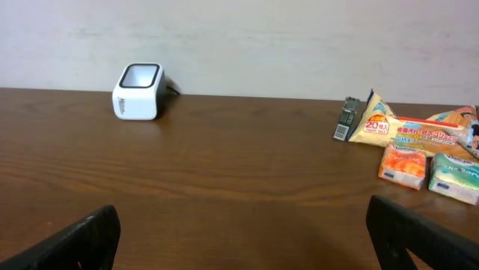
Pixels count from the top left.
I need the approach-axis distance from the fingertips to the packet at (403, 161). Around 0.234 m to go.
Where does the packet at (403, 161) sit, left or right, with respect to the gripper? Should be right.
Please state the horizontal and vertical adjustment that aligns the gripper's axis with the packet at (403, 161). You'd move 0.241 m to the right and 0.112 m down.
